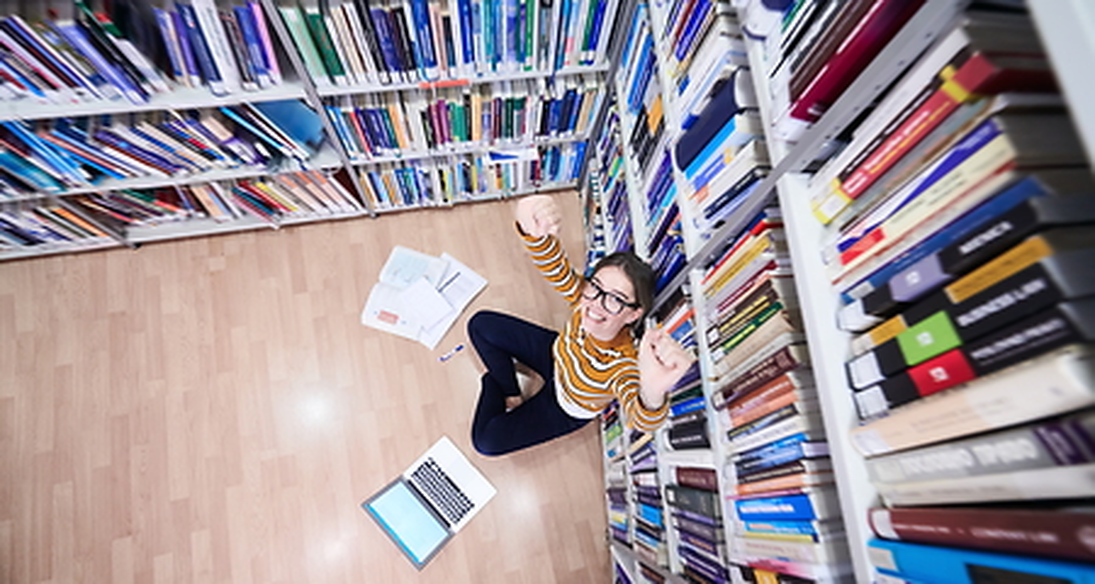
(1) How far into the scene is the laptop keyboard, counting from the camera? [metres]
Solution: 2.38
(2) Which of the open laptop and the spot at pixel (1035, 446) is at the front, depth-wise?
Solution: spot at pixel (1035, 446)
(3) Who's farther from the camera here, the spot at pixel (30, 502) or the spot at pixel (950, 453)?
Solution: spot at pixel (30, 502)
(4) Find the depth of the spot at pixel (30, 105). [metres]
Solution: 1.73
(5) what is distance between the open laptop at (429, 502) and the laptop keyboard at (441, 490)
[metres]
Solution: 0.06
